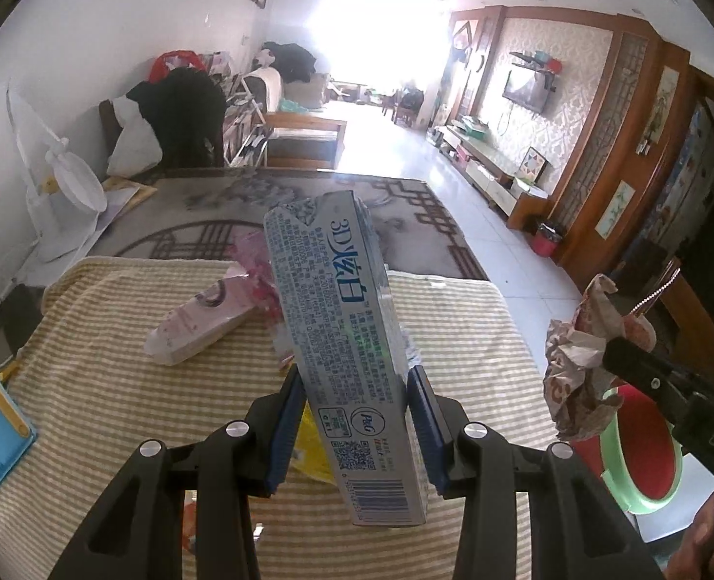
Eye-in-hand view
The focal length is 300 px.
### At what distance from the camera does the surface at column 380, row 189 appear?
It's about 64.3 cm away.

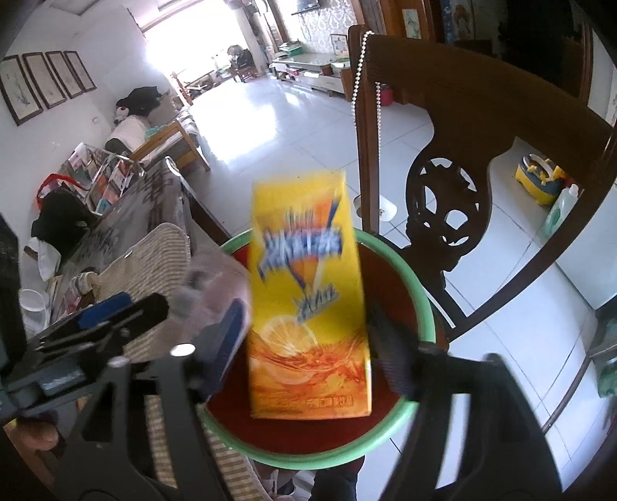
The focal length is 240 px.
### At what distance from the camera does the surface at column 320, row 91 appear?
It's about 242.2 cm away.

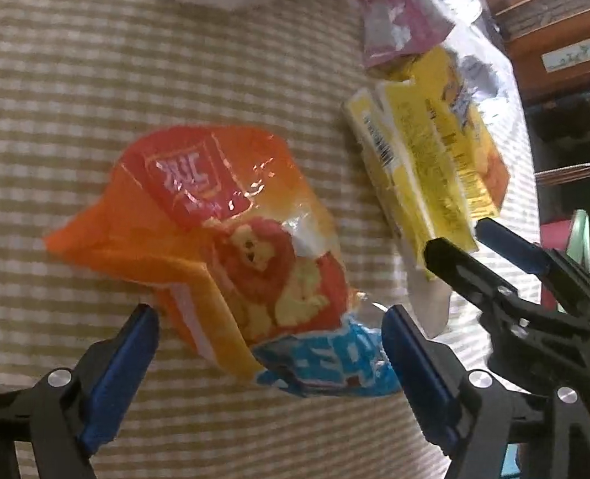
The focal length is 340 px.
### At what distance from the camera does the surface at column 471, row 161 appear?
It's about 21.2 cm away.

